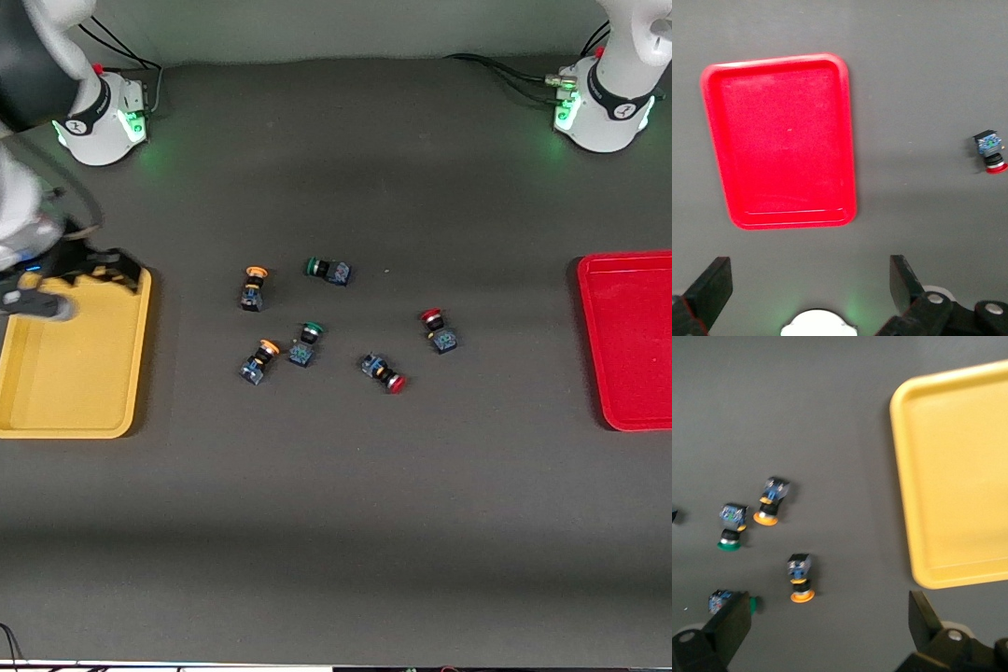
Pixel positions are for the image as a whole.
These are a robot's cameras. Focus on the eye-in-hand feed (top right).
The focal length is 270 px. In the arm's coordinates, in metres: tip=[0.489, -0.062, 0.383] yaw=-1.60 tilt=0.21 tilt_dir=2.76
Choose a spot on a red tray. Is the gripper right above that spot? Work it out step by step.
Red tray: pixel (781, 139)
Going straight down, the gripper lands at: (837, 148)
Gap right in the picture ≈ -0.111 m
Gap up in the picture ≈ 0.018 m
Picture right, in the arm's axes = (cos(yaw), sin(yaw)) = (cos(-1.60), sin(-1.60)) = (-0.029, -1.000)
Picture up, in the arm's axes = (-sin(yaw), cos(yaw)) = (1.000, -0.029)
Move = gap right * picture right + gap up * picture up = -0.111 * (-0.029, -1.000) + 0.018 * (1.000, -0.029) = (0.021, 0.110) m
Goal = tip + move = (0.489, -0.062) + (0.021, 0.110) = (0.510, 0.048) m
Distance to move = sqrt(0.021^2 + 0.110^2) = 0.112 m
Lined up (within 0.02 m)? 0.112 >= 0.02, so no
